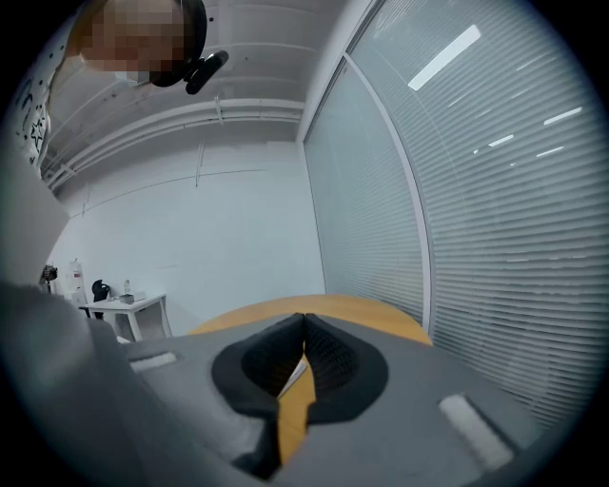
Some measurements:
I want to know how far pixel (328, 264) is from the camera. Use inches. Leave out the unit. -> 53.8
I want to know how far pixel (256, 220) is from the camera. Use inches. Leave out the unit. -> 61.6
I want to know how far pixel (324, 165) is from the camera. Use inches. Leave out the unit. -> 48.6
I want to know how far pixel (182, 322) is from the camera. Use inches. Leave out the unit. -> 47.6
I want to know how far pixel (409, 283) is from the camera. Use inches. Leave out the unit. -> 21.9
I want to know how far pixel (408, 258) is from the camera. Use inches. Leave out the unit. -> 22.1
